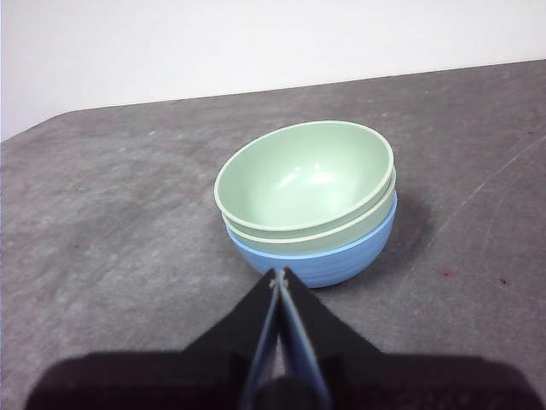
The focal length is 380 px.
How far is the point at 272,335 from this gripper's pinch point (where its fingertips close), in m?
0.028

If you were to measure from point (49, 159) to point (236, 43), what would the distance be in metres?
0.415

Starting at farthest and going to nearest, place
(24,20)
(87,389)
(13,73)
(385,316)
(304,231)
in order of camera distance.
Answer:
(13,73), (24,20), (385,316), (304,231), (87,389)

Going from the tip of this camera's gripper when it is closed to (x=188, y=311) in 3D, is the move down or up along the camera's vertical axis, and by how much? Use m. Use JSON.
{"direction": "down", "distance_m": 0.060}

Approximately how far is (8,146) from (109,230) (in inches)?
22.58

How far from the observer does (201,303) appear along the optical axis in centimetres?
31.1

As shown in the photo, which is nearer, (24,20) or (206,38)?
(206,38)

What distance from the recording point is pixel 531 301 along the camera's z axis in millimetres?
253

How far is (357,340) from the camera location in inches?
3.35

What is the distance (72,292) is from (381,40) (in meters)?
0.624

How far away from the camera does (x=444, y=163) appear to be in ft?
1.379

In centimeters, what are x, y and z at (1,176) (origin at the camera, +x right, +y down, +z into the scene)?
(-48.7, -4.8, 67.5)

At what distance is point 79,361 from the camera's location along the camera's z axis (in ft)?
0.184

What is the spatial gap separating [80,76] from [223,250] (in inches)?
30.73

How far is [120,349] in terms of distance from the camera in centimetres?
28.7

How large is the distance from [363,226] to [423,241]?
9.9 centimetres

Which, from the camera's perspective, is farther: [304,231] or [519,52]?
[519,52]

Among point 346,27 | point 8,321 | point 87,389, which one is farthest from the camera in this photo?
point 346,27

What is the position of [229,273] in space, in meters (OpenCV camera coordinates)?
(-0.044, 0.061, 0.337)

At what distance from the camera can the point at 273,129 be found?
24.02 inches

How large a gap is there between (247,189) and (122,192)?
0.256m

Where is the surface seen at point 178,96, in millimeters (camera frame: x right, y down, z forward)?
(-231, -247, 883)

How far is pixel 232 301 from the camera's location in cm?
30.7

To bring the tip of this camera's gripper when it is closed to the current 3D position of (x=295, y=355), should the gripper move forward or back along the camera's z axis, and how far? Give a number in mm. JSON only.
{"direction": "back", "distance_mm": 37}

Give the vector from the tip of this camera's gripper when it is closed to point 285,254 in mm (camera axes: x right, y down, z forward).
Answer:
(4, 8, 120)

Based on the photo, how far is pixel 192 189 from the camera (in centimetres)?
48.8
